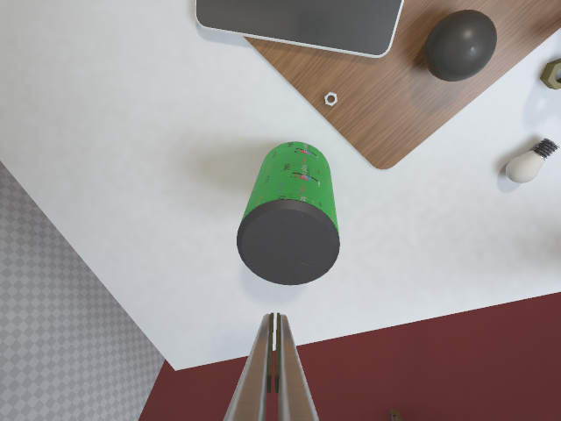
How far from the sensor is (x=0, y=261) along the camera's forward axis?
34.1 cm

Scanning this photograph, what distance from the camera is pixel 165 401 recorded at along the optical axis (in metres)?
1.914

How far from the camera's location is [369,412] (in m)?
1.804

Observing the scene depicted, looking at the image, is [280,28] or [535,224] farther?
[535,224]

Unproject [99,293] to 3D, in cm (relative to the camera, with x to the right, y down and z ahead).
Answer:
(-24.6, 11.3, 44.4)

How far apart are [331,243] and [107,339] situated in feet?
1.254

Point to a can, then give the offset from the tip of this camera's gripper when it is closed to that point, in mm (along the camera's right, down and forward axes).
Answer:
[290, 217], offset (8, -32, 86)

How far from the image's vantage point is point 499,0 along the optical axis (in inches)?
9.09

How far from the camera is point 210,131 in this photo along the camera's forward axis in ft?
0.975

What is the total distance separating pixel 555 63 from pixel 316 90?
0.177 m

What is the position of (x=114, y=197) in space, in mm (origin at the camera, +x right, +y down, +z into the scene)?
(-173, -13, 340)

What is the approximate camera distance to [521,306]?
4.455 ft

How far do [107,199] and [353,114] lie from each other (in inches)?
10.30

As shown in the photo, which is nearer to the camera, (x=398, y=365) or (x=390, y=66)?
(x=390, y=66)

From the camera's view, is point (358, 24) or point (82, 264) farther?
point (82, 264)

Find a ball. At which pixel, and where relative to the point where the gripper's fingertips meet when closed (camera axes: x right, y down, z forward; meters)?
(460,46), offset (0.117, -0.141, 0.102)

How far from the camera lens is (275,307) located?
397 mm

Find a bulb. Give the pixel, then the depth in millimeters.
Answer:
[530, 162], 268 millimeters

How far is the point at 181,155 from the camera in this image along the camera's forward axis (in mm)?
311

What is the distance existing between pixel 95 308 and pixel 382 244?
374 mm

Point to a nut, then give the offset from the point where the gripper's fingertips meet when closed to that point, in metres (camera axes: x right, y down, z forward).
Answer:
(330, 103), offset (0.043, -0.125, 0.162)
